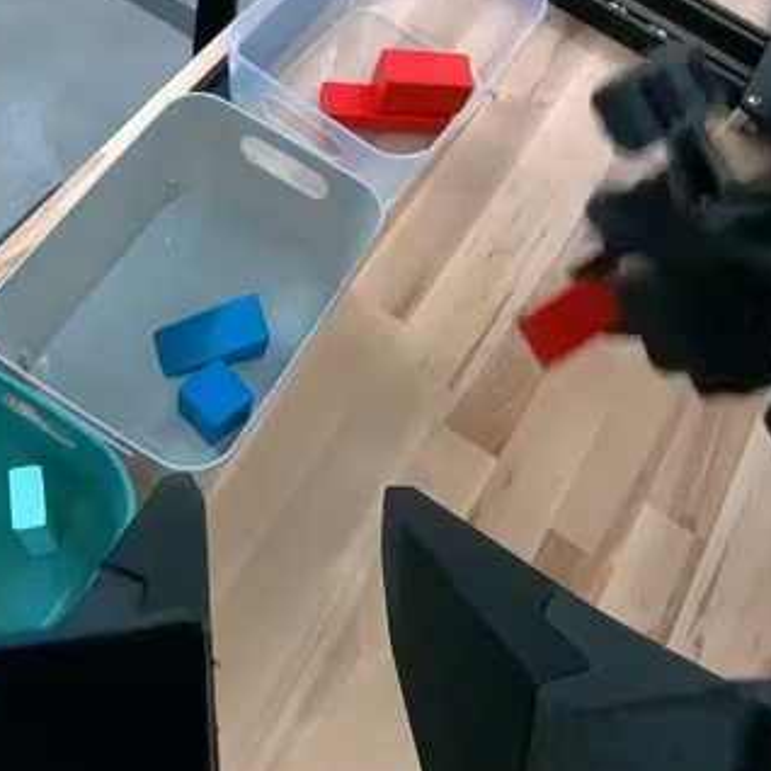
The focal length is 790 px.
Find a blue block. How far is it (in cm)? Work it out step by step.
Location: (221, 333)
Endpoints: (159, 352), (264, 322)
Size in pixels = sqrt((264 - 159)^2 + (352 - 322)^2) = 109 px
Actual size: about 6.4 cm
Distance from the camera = focal length * actual size / size in pixels = 790 * 6.4 / 109 = 46.4 cm
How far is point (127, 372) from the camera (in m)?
0.46
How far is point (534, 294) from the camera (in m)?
0.52
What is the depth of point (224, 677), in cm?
40.1
